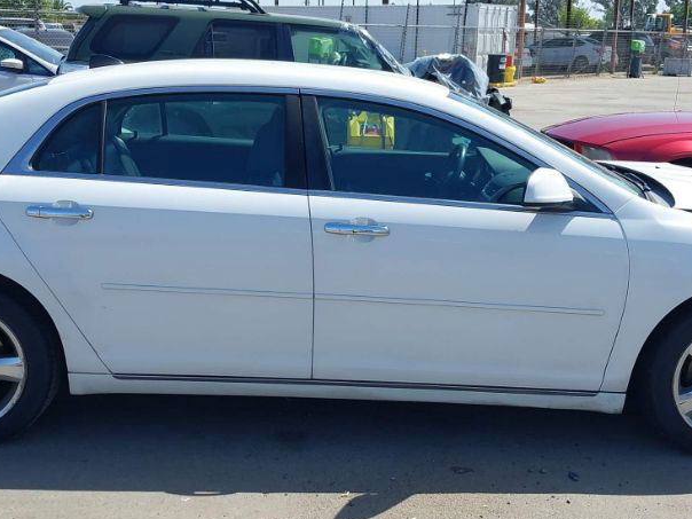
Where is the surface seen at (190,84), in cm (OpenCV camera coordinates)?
(-66, -75, 436)

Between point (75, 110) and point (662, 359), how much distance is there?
2665 millimetres

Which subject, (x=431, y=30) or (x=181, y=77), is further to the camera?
(x=431, y=30)

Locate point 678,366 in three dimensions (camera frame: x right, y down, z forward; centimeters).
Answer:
(138, 44, 429)

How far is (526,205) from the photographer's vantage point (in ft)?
13.7

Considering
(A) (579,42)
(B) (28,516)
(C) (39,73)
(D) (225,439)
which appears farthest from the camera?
(A) (579,42)

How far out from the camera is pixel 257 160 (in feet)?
14.1

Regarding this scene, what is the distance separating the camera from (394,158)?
4.35 m

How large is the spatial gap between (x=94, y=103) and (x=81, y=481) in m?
1.56

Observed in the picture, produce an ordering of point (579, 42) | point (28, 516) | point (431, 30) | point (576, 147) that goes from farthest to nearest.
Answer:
point (579, 42) → point (431, 30) → point (576, 147) → point (28, 516)

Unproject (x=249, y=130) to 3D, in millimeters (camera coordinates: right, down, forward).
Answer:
(-410, -549, 4338)

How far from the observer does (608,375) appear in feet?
14.1

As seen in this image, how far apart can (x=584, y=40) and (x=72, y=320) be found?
3997cm

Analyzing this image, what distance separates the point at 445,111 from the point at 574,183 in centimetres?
62

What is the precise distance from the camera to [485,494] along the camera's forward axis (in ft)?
13.4

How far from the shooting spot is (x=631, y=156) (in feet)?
26.1

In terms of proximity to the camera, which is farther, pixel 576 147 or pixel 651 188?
pixel 576 147

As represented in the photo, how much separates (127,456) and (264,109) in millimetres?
1579

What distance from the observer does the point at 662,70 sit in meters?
46.0

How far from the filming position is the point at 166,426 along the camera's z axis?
4685 mm

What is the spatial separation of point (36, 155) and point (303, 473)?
1722 mm

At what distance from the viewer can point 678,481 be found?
4.23 metres

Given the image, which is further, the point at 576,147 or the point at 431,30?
the point at 431,30
